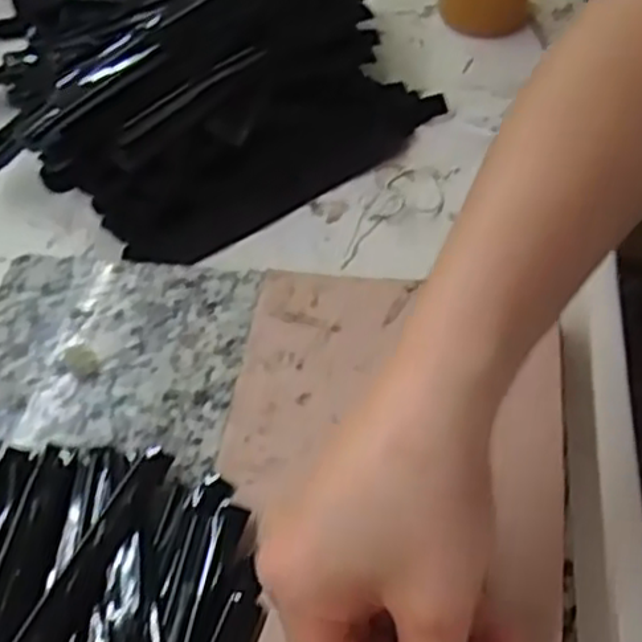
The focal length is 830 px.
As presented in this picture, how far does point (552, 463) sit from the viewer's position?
1.122ft

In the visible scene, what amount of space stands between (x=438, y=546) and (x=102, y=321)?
9.08 inches

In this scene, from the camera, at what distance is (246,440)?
0.364m

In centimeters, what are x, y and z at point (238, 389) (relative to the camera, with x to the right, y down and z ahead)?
(-3.7, 3.2, 38.2)

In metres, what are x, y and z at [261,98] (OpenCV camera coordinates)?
(-0.033, -0.125, 0.474)

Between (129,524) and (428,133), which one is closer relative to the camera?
(129,524)

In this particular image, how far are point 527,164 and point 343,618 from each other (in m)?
0.159

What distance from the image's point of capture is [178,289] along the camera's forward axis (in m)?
0.421

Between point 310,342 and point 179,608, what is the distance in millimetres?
137

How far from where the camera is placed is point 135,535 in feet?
1.072

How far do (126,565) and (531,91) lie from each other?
23.1 cm

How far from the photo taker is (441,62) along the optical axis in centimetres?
57.4

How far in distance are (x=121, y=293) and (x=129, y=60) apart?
0.137 metres

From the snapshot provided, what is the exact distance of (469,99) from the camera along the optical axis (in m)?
0.548

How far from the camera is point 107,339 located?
404mm

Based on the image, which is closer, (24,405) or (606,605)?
(606,605)

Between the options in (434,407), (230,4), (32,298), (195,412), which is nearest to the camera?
(434,407)

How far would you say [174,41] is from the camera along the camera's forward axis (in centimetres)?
46.3

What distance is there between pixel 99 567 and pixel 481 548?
154 mm

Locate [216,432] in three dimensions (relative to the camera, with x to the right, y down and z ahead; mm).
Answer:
(-45, 49, 368)

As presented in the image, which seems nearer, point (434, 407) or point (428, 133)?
point (434, 407)

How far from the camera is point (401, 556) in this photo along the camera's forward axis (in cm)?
23.8

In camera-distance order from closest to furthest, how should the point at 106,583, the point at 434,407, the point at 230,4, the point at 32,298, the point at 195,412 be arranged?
1. the point at 434,407
2. the point at 106,583
3. the point at 195,412
4. the point at 32,298
5. the point at 230,4
